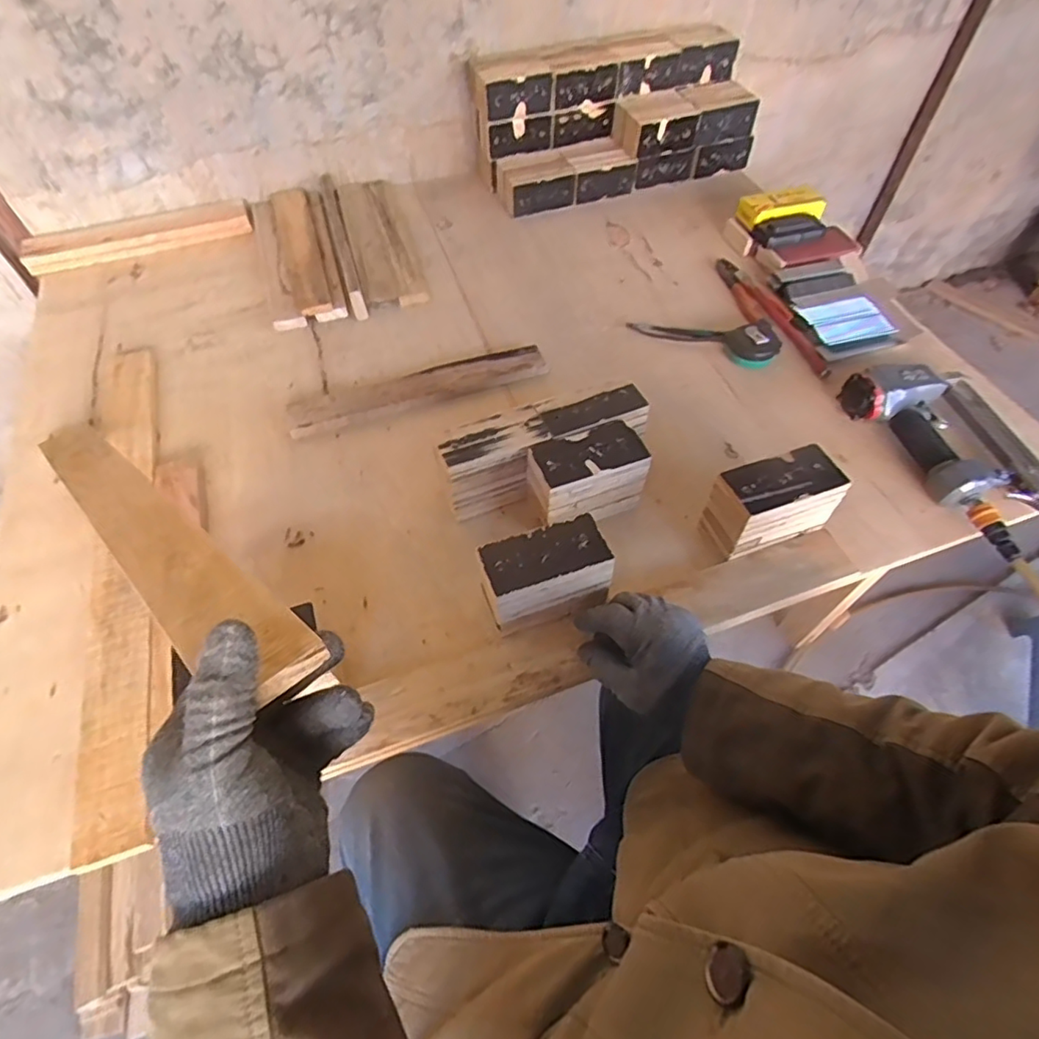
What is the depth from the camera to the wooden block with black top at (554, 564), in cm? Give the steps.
Edge pixels: (485, 592), (612, 552)
Real size parallel to the image plane ≈ 13.0 cm
Apparent size = sqrt((612 - 485)^2 + (592 - 552)^2) = 133 px
Focal length ≈ 580 px
Depth = focal length * real size / apparent size = 580 * 13.0 / 133 = 56.7 cm
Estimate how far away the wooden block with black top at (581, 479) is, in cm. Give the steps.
Edge pixels: (531, 491), (651, 455)
Real size parallel to the image plane ≈ 14.0 cm
Apparent size = sqrt((651 - 531)^2 + (491 - 455)^2) = 125 px
Depth = focal length * real size / apparent size = 580 * 14.0 / 125 = 65.0 cm
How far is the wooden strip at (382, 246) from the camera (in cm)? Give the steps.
Edge pixels: (365, 183), (400, 306)
Real size parallel to the image plane ≈ 21.2 cm
Apparent size = sqrt((400 - 365)^2 + (306 - 183)^2) = 128 px
Depth = focal length * real size / apparent size = 580 * 21.2 / 128 = 96.1 cm
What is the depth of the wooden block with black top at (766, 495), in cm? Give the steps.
Edge pixels: (700, 527), (846, 475)
Real size parallel to the image plane ≈ 16.5 cm
Apparent size = sqrt((846 - 700)^2 + (527 - 475)^2) = 155 px
Depth = focal length * real size / apparent size = 580 * 16.5 / 155 = 61.7 cm
